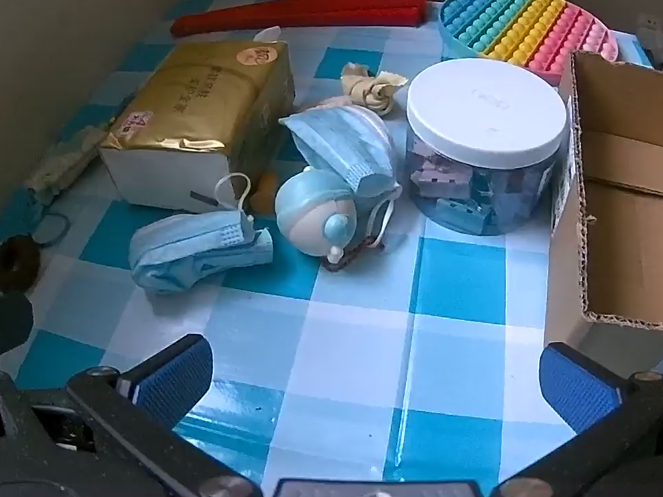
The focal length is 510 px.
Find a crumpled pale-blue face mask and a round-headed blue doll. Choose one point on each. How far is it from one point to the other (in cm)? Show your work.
Crumpled pale-blue face mask: pixel (196, 252), depth ≈ 26.0 cm
Round-headed blue doll: pixel (316, 216), depth ≈ 26.9 cm
Gap in the image plane ≈ 6.7 cm
Depth gap = 26.9 − 26.0 = 0.9 cm
Total distance = √(gap in the image plane² + depth gap²) = √(6.7² + 0.9²) = 6.8 cm
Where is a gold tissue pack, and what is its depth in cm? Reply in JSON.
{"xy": [203, 115], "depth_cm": 29.2}
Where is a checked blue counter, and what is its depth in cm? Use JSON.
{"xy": [450, 297], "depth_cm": 27.9}
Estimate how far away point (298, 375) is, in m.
0.246
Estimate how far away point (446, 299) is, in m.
0.278
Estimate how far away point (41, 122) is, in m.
0.358
